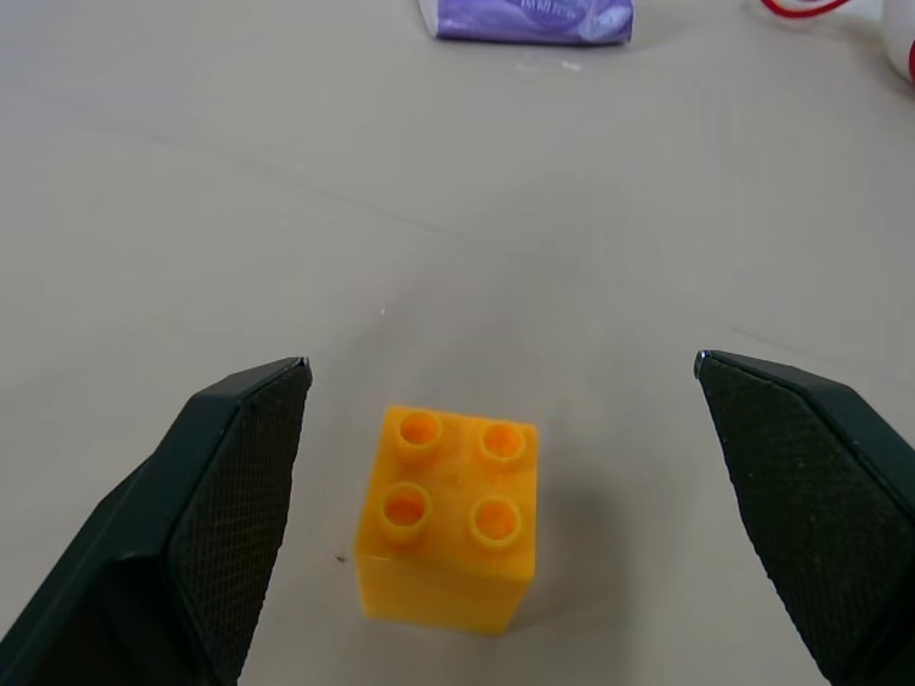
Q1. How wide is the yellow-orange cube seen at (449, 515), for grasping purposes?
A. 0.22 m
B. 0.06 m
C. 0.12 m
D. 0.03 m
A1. D

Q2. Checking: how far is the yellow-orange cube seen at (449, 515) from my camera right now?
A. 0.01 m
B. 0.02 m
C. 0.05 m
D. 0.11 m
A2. D

